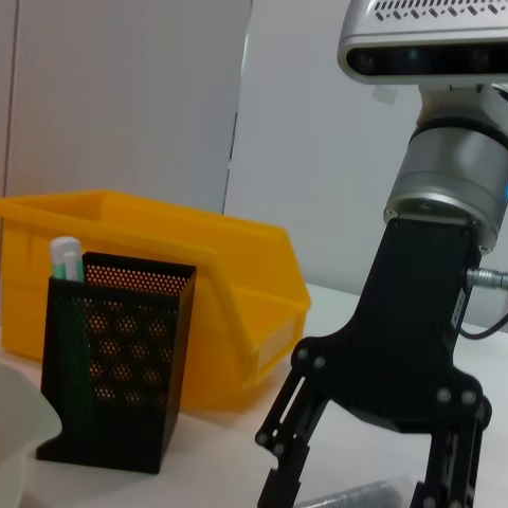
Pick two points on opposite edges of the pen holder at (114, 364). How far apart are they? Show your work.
Real size: about 12.9 cm
Edges: (98, 467), (125, 257)
Apparent size = sqrt((125 - 98)^2 + (467 - 257)^2) = 212 px
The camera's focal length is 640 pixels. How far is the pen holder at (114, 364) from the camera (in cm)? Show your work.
Distance from the camera = focal length * real size / apparent size = 640 * 12.9 / 212 = 38.9 cm
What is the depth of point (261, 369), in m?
0.468
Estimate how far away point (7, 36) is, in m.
0.498
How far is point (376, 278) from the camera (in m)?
0.283
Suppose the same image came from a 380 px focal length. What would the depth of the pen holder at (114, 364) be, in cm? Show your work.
Distance from the camera = focal length * real size / apparent size = 380 * 12.9 / 212 = 23.1 cm
